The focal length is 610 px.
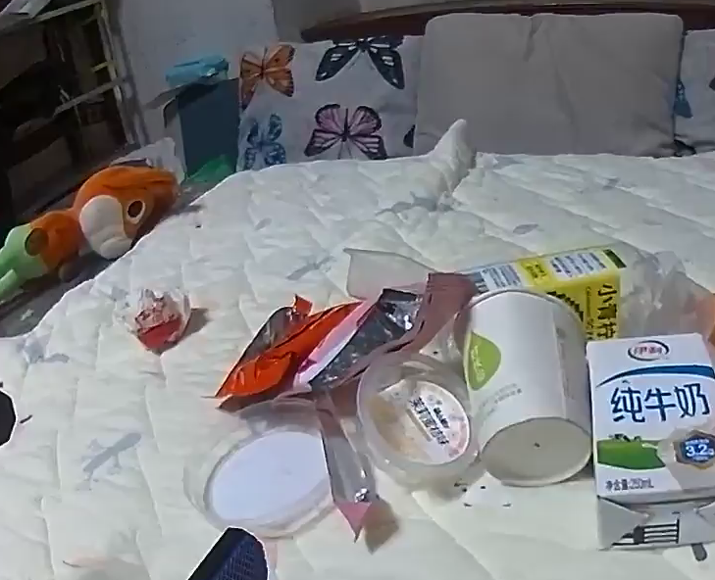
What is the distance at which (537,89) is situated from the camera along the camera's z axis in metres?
1.204

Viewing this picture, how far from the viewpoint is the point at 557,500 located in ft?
0.869

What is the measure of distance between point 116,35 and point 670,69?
6.112 ft

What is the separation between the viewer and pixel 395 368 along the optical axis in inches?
12.34

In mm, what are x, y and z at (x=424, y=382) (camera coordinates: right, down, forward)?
(35, 49, 317)

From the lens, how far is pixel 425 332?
0.998 ft

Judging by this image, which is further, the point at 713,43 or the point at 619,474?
the point at 713,43

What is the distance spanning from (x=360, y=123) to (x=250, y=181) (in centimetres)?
63.7

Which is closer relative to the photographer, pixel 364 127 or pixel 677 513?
pixel 677 513

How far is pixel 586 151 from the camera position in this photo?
3.837ft

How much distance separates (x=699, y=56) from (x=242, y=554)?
129.6cm

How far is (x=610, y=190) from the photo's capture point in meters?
0.564

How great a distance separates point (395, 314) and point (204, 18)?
6.065 feet

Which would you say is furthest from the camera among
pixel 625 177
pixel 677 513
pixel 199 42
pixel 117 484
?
pixel 199 42

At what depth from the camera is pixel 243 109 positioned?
1595 mm

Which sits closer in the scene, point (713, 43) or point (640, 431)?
point (640, 431)

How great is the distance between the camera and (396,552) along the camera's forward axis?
0.264m

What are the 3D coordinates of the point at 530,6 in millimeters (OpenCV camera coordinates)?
(420, -784, 1470)

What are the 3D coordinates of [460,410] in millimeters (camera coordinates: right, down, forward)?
(53, 63, 308)

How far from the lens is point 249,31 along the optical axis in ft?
5.802

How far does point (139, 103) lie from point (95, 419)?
1948mm

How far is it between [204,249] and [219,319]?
173 millimetres

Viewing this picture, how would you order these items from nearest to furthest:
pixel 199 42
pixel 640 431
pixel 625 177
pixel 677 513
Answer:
pixel 677 513, pixel 640 431, pixel 625 177, pixel 199 42
